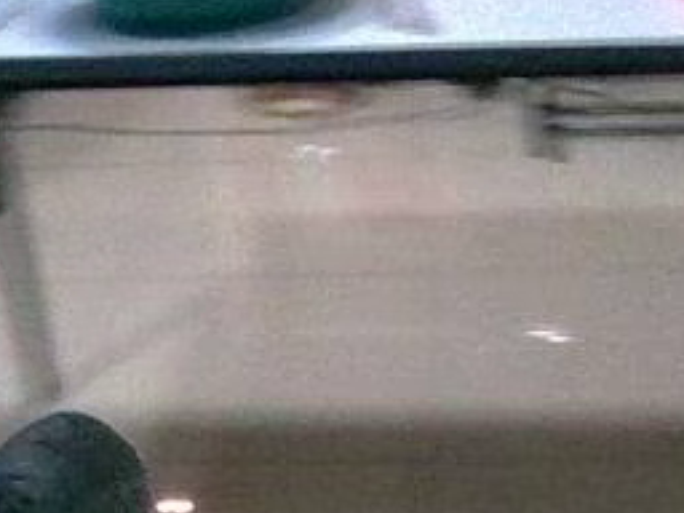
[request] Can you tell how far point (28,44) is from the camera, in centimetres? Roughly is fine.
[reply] 73 cm
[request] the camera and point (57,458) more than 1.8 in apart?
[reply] yes
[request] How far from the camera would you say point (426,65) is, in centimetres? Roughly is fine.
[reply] 65 cm
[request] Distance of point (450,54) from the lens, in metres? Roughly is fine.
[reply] 0.65 m
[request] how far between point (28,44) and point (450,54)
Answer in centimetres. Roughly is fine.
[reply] 28 cm
